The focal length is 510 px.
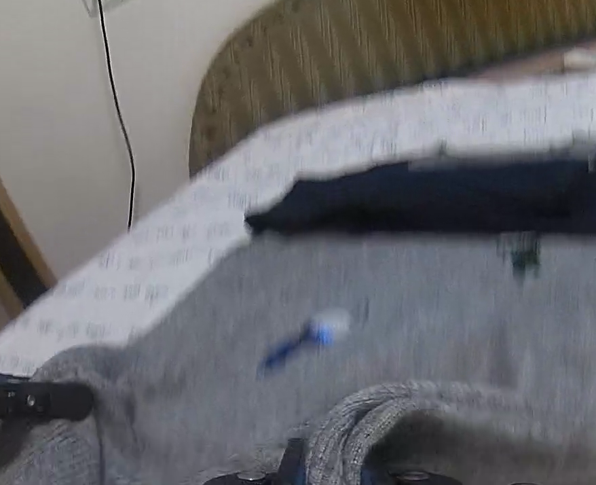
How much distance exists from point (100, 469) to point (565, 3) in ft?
5.366

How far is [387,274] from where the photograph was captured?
0.356 meters

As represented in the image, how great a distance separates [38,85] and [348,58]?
735 millimetres

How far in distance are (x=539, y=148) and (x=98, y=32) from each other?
1001 millimetres

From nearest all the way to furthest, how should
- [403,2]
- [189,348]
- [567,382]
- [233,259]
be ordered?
[567,382], [189,348], [233,259], [403,2]

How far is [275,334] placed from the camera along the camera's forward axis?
335mm

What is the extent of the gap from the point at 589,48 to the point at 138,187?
1290mm

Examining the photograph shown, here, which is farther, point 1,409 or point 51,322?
point 51,322

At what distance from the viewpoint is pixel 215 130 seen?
3.832ft

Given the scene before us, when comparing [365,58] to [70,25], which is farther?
[365,58]

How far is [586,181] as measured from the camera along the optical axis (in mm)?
361

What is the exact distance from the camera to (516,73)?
44.58 inches

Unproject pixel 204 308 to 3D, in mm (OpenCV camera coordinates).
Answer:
(-77, 53, 413)

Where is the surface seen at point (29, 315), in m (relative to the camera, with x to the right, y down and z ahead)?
(-0.349, 0.081, 0.588)

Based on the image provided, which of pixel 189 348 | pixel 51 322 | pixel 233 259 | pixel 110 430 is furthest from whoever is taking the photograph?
pixel 51 322

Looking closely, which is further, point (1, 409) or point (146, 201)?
point (146, 201)

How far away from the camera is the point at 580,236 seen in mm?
310

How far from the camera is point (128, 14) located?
107.4 cm

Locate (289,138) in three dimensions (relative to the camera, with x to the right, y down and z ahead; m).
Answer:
(-0.017, -0.189, 0.914)

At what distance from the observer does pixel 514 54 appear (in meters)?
1.292

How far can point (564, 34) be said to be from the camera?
131.2 centimetres

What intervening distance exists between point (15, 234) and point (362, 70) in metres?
0.873

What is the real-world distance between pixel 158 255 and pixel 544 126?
48.2 centimetres
